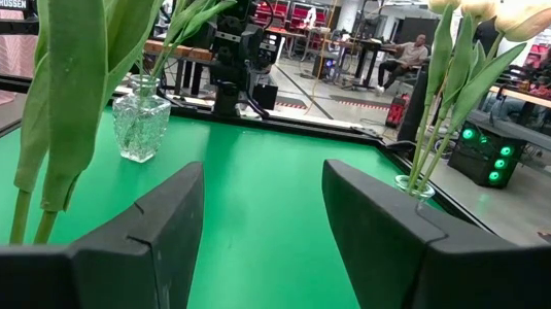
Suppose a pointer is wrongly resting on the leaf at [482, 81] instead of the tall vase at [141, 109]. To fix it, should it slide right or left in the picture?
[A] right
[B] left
B
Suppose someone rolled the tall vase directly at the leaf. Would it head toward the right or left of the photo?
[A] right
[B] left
A
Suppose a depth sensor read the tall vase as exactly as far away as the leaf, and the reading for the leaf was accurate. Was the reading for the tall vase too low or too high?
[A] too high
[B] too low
B
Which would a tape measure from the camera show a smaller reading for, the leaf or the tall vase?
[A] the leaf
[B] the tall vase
A
